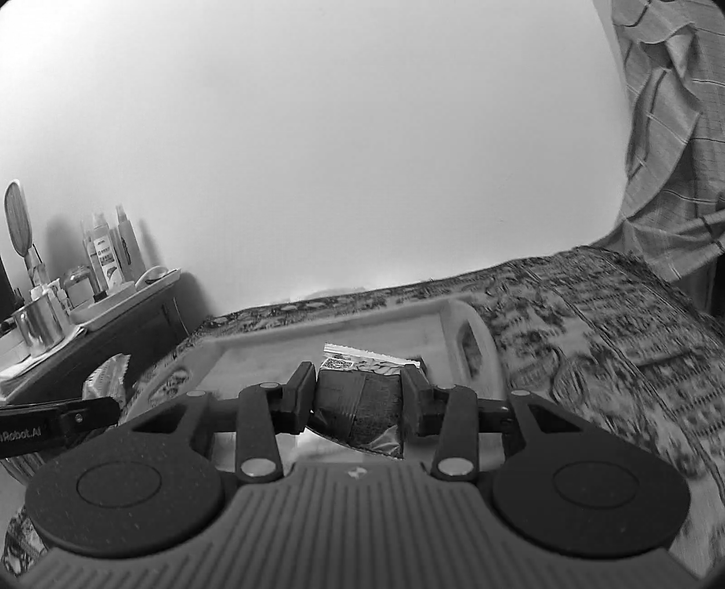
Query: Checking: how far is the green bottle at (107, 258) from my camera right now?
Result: 24.2 inches.
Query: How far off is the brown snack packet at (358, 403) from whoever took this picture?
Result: 4.7 inches.
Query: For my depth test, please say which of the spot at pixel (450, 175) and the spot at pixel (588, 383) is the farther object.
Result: The spot at pixel (450, 175).
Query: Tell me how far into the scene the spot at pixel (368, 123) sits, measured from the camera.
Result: 22.1 inches.
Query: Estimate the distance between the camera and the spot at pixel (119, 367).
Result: 7.5 inches.
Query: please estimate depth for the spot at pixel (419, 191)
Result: 23.2 inches.
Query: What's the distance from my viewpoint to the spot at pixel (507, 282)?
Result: 18.4 inches.
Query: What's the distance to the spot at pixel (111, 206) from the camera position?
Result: 28.0 inches.
